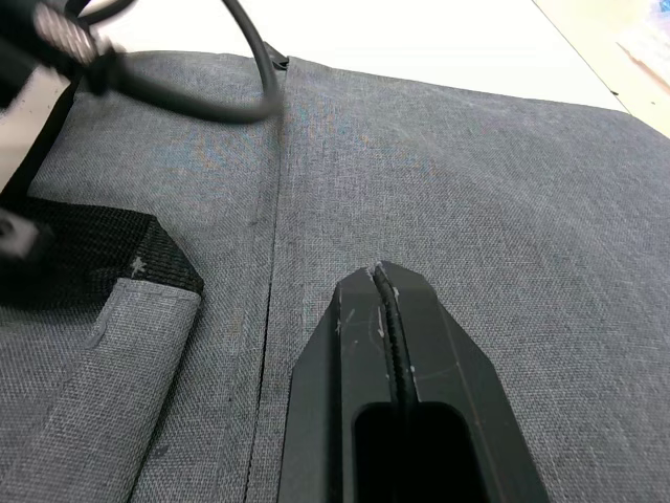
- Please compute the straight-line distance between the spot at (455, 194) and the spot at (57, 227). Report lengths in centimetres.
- 11.2 cm.
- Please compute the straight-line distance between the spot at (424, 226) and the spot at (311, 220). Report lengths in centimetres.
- 3.3 cm.
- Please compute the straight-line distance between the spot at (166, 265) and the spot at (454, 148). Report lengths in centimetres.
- 10.9 cm.
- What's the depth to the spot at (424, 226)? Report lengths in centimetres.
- 12.0 cm.
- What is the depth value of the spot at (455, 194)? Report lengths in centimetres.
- 13.1 cm.
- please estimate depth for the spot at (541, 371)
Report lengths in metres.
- 0.093 m.
